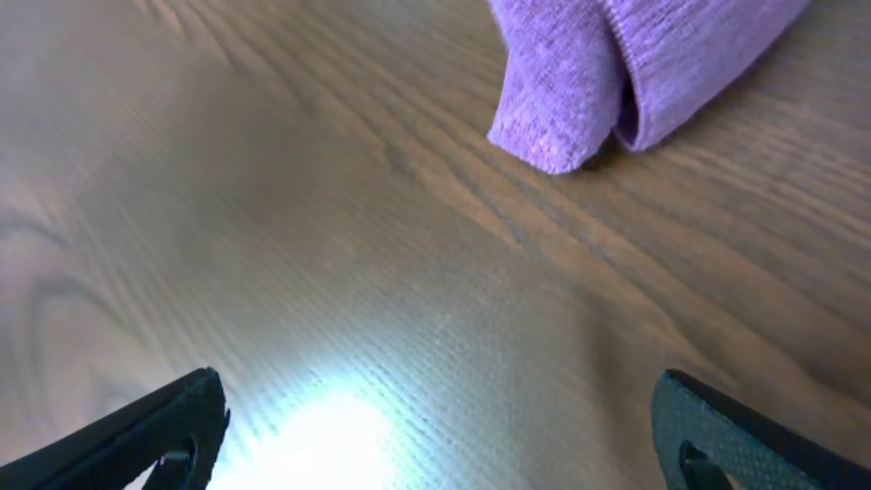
What about the purple cloth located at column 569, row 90, within 0.2 m of the jaw tips? Yes or no?
Answer: yes
